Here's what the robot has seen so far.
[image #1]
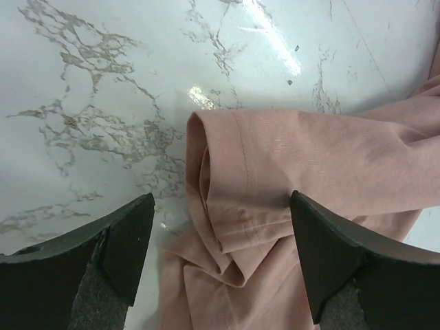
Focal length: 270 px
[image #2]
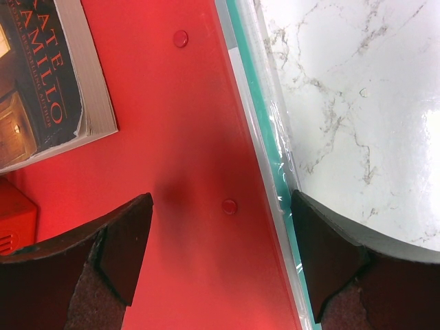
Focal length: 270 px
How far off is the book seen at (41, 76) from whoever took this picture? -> Around 158 mm
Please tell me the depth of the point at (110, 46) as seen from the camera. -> Around 156 mm
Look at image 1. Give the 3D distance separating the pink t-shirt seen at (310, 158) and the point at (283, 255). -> Around 71 mm
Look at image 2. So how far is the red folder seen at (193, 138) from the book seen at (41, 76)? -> Around 99 mm
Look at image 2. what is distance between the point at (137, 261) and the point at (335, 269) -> Around 85 mm
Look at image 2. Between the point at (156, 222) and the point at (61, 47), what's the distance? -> Around 114 mm
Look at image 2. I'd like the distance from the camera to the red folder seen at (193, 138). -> Around 149 mm
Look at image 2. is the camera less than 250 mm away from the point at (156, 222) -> Yes
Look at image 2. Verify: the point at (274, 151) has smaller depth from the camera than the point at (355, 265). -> No
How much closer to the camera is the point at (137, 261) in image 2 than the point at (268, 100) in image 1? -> 54 mm
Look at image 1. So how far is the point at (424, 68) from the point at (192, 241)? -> Around 251 mm
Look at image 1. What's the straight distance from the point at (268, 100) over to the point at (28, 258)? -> Around 152 mm
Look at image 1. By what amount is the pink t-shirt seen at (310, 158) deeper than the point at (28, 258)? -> Around 91 mm
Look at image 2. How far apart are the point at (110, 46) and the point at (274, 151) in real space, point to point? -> Around 113 mm
